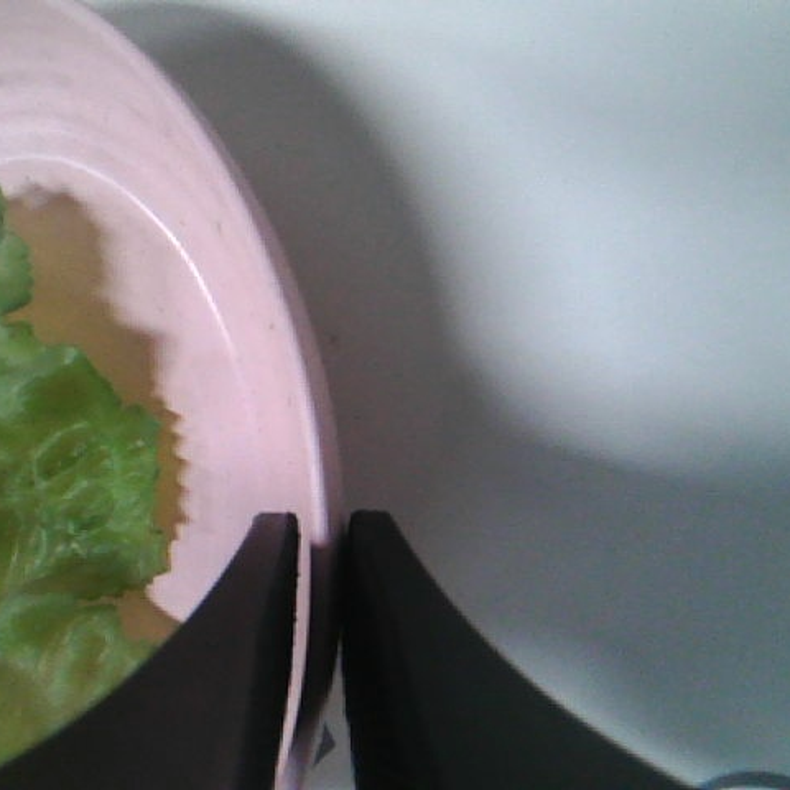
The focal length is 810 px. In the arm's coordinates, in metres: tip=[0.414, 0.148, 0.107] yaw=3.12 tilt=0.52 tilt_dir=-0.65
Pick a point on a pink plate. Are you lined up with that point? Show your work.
Pink plate: pixel (22, 94)
Going straight down, the gripper lands at: (323, 572)
Gap right in the image ~ -0.080 m
Gap up in the image ~ 0.081 m
Image right, in the arm's axes = (cos(yaw), sin(yaw)) = (cos(3.12), sin(3.12)) = (-1.000, 0.022)
Image up, in the arm's axes = (-sin(yaw), cos(yaw)) = (-0.022, -1.000)
Move = gap right * image right + gap up * image up = -0.080 * (-1.000, 0.022) + 0.081 * (-0.022, -1.000) = (0.078, -0.083) m
New position = tip + move = (0.414, 0.148) + (0.078, -0.083) = (0.492, 0.065) m
Distance to move = sqrt(0.078**2 + (-0.083)**2) = 0.114 m
Lined up (within 0.02 m)? 0.114 >= 0.02, so no
